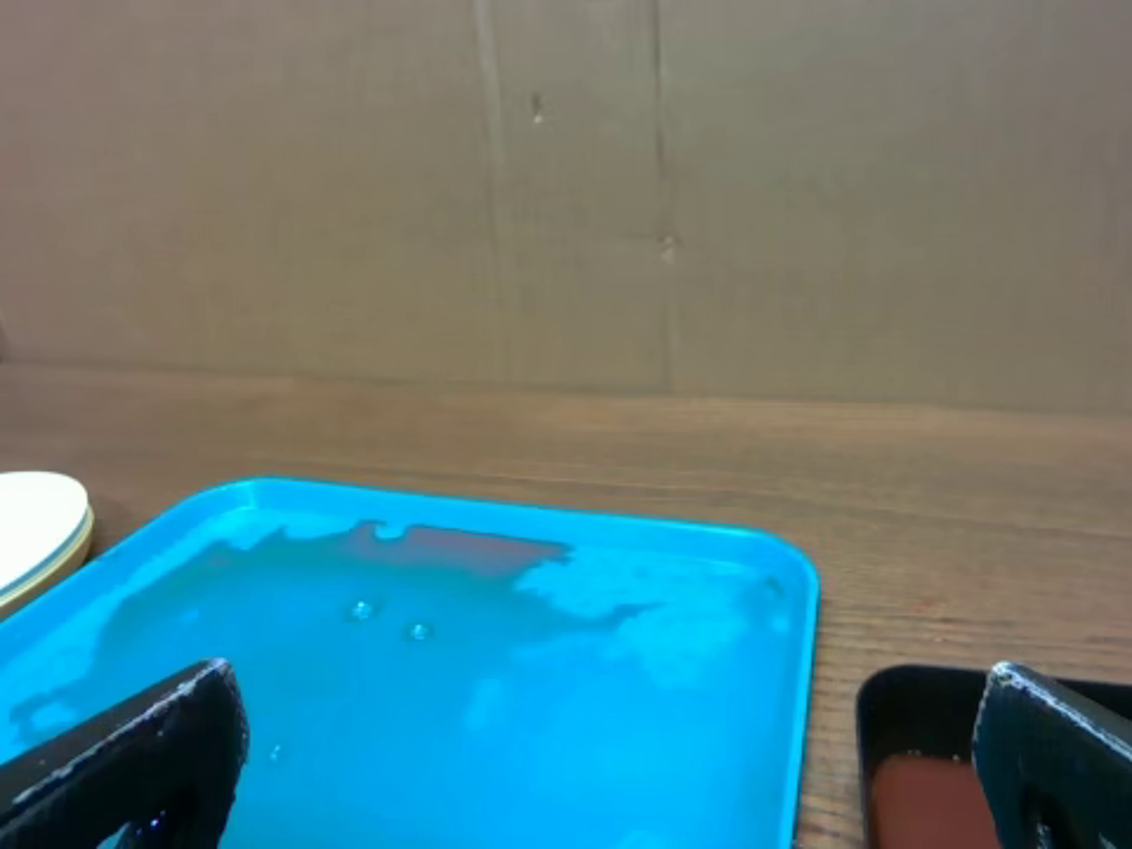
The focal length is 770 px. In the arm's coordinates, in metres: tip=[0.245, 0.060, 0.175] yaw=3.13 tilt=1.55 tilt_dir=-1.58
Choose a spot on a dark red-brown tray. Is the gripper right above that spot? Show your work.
Dark red-brown tray: at (923, 755)
Where the gripper would land: below the picture
Offset right in the picture ≈ 0.111 m
Offset up in the picture ≈ 0.143 m
Picture right, in the arm's axes = (cos(yaw), sin(yaw)) = (cos(3.13), sin(3.13)) = (-1.000, 0.012)
Picture up, in the arm's axes = (-sin(yaw), cos(yaw)) = (-0.012, -1.000)
Move = offset right * picture right + offset up * picture up = 0.111 * (-1.000, 0.012) + 0.143 * (-0.012, -1.000) = (-0.113, -0.142) m
Goal = tip + move = (0.245, 0.060) + (-0.113, -0.142) = (0.132, -0.082) m
Distance to move = sqrt((-0.113)^2 + (-0.142)^2) = 0.181 m
Lined up (within 0.02 m)? 0.181 >= 0.02, so no
